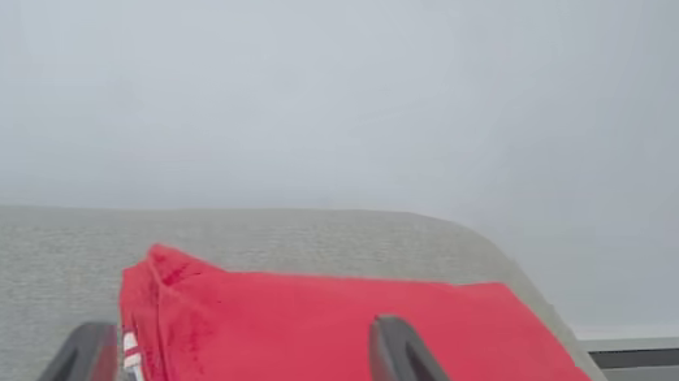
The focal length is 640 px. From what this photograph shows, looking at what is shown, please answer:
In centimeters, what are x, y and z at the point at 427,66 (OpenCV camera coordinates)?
(6.9, -9.7, 56.0)

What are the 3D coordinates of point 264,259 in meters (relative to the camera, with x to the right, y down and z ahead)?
(-0.045, 0.041, 0.382)

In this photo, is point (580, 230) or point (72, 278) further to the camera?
point (580, 230)

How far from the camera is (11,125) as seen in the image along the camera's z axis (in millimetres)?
482

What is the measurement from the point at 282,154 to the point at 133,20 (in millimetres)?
161

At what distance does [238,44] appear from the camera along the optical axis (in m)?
0.505

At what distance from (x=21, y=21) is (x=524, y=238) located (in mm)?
508

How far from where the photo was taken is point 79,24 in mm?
463

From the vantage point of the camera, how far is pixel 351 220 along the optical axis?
459 mm

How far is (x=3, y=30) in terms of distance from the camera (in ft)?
1.477

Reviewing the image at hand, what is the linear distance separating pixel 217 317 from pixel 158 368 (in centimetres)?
3.5

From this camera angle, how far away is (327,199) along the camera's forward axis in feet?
1.968

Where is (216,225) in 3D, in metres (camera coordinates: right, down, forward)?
(-0.079, 0.022, 0.408)

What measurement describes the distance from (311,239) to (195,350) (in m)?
0.196

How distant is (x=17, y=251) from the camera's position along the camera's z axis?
32.3 cm

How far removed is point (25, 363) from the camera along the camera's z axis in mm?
257

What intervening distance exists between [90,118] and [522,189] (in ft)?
1.336

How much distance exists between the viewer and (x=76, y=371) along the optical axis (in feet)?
0.288

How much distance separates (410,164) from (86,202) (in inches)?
11.38
